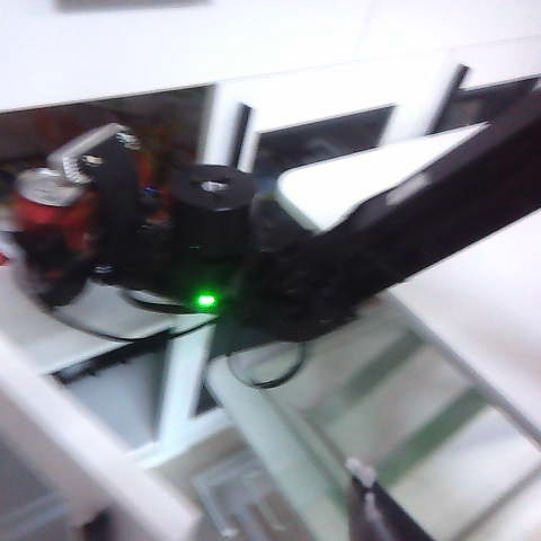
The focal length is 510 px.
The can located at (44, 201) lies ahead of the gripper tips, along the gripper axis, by 32.2 cm.
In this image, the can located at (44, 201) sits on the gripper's left.
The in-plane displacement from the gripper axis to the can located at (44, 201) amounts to 11.8 cm to the left and 7.0 cm down.
